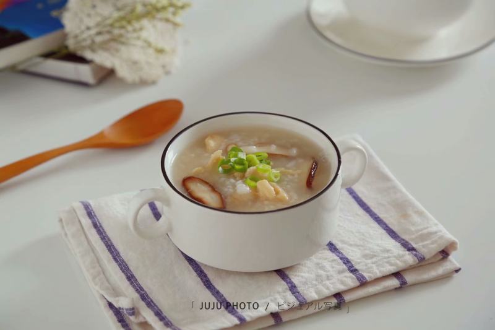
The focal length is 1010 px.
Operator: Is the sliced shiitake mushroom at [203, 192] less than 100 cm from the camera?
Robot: yes
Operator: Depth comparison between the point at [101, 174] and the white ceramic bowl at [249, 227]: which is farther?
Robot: I'd go with the point at [101, 174].
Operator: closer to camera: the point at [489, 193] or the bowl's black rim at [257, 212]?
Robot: The bowl's black rim at [257, 212] is closer to the camera.
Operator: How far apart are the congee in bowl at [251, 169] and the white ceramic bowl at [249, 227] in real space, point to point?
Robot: That's roughly 5.5 cm.
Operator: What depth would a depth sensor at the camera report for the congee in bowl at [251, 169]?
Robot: Around 68.3 cm.
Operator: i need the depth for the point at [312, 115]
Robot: I'd estimate 90.0 cm.
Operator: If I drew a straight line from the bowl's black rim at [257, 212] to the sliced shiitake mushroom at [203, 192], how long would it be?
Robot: Straight line: 5.0 cm.
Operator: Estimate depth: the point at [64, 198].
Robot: Its depth is about 79.8 cm.
